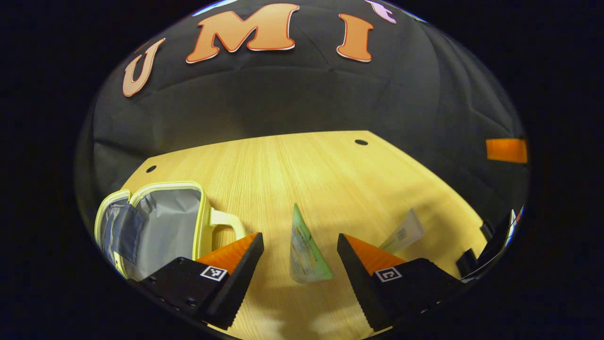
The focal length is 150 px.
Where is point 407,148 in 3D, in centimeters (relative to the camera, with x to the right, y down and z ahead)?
(71.1, -19.2, 82.4)

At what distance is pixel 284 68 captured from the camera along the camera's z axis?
38.8cm

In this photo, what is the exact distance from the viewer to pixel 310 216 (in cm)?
26.0

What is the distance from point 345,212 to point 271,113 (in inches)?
18.50

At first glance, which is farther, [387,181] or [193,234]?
[387,181]

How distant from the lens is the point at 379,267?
2.92 inches

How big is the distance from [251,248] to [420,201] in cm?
36.5

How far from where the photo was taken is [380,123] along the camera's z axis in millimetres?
647

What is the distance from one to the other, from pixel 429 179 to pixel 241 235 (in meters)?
0.503

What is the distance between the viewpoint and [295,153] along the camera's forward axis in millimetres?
469

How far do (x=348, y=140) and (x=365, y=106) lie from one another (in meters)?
0.218

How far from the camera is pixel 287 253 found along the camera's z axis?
19.7 centimetres

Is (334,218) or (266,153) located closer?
(334,218)

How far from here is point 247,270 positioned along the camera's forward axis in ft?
0.282

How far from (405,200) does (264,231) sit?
30.6cm

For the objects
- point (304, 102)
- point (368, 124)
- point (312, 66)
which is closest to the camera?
point (312, 66)

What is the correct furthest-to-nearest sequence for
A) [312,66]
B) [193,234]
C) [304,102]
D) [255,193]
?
[304,102] → [312,66] → [255,193] → [193,234]

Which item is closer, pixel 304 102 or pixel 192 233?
pixel 192 233

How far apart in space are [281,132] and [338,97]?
0.932 ft

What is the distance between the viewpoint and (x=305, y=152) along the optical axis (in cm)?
47.5

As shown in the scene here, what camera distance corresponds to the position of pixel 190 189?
0.235m

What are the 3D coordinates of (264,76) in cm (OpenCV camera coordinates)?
(-12.6, -37.8, 40.8)

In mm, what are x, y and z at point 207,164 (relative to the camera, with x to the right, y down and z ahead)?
(-307, -34, 424)
